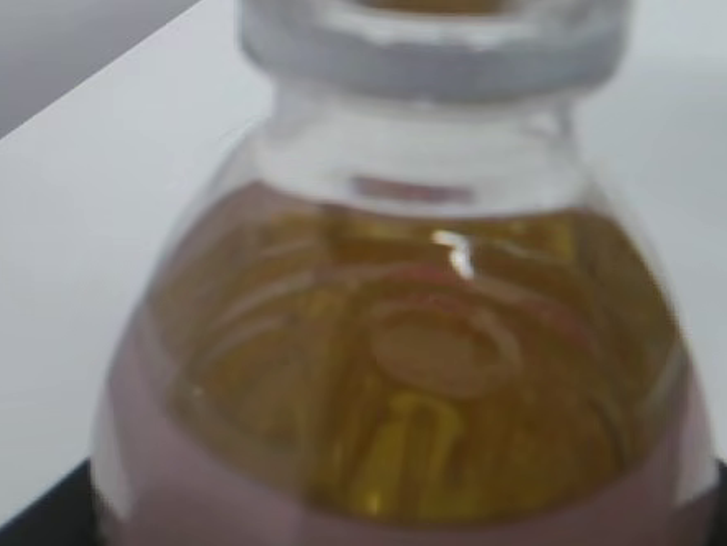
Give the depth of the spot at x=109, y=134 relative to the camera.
0.461 m.

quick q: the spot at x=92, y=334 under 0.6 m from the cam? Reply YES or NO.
YES.

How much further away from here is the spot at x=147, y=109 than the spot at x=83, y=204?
0.076 m.

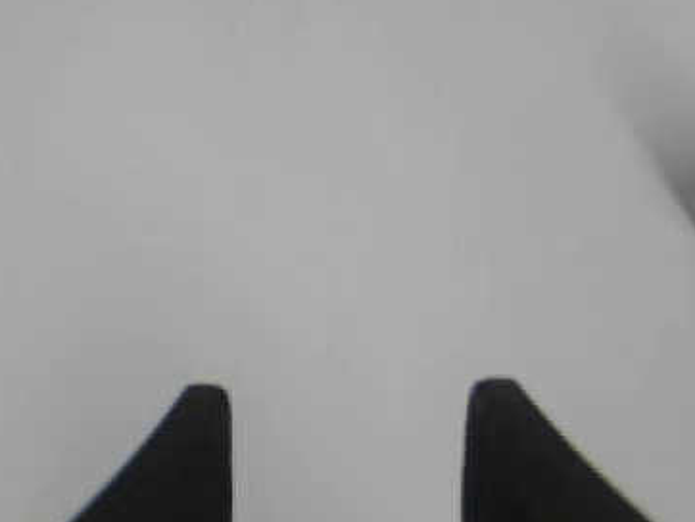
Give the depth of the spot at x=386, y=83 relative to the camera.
0.564 m.

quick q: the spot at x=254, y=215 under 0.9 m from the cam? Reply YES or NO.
YES.

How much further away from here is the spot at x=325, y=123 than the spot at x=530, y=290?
0.085 m.

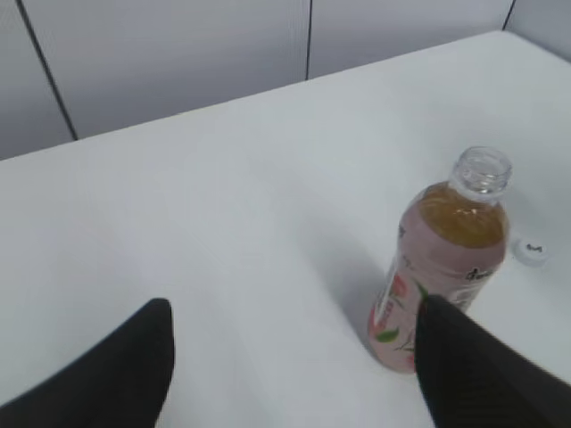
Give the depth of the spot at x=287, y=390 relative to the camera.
0.335 m.

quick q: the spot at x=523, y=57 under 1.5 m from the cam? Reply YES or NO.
YES.

